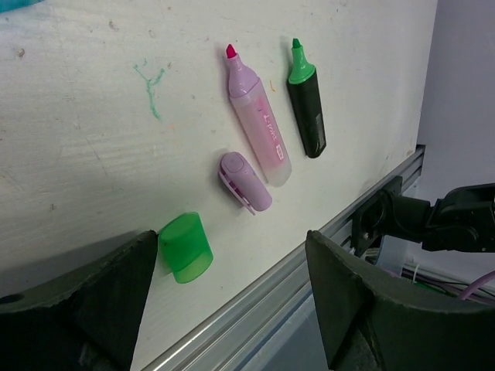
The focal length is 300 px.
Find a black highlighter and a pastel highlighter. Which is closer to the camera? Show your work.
Black highlighter: at (307, 116), depth ≈ 23.5 cm
Pastel highlighter: at (257, 124), depth ≈ 18.8 cm
Compare the depths: 18.8 < 23.5
Closer: pastel highlighter
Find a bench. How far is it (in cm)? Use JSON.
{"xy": [78, 139], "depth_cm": 12.0}
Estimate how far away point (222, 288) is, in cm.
21.1
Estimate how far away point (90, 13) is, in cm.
11.5
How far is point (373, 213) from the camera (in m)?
0.417
